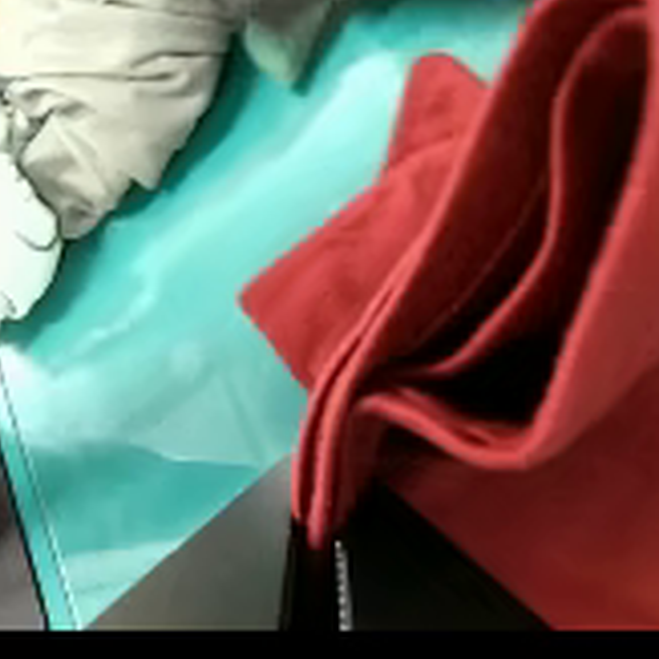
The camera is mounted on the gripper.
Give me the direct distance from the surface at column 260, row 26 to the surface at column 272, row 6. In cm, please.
1.5 centimeters.
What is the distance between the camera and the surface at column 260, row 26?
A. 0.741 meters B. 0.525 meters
B.
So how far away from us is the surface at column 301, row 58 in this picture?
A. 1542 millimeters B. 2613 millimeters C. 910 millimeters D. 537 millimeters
D.
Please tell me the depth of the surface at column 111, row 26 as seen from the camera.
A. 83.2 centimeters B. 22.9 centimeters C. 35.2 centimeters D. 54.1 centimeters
D.
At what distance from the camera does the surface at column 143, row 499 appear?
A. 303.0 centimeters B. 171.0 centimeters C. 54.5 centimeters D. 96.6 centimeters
C.
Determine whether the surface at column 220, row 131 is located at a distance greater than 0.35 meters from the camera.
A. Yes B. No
A.
